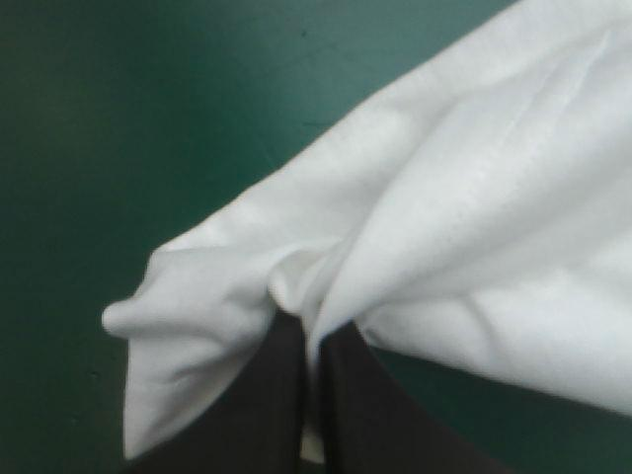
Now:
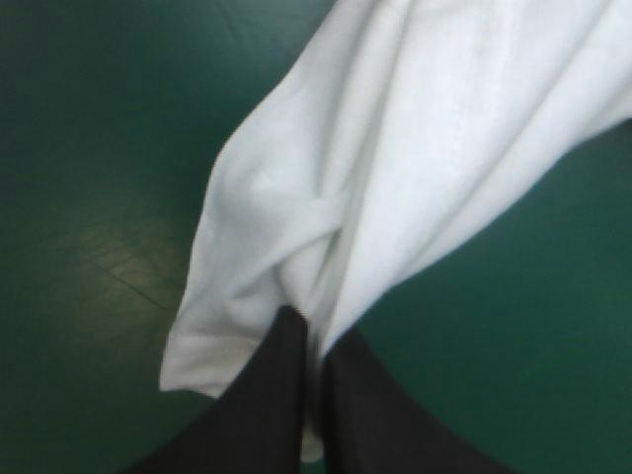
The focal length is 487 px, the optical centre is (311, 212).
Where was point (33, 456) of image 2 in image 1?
out of view
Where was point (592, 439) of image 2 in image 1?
out of view
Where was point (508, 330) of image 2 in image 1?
out of view
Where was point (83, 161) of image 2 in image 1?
out of view
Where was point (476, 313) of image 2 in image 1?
out of view
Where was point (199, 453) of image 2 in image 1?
on the gripper
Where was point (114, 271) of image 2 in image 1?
out of view
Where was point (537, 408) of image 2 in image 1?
out of view
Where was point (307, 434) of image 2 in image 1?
on the gripper
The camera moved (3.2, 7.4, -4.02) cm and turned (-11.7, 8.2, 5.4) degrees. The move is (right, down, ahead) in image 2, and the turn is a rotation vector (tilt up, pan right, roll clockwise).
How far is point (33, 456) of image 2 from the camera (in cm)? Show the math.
In image 1: out of view, so can't triangulate
Depth ≈ 20.4 cm
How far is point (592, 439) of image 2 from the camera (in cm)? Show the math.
In image 1: out of view, so can't triangulate
Depth ≈ 20.3 cm
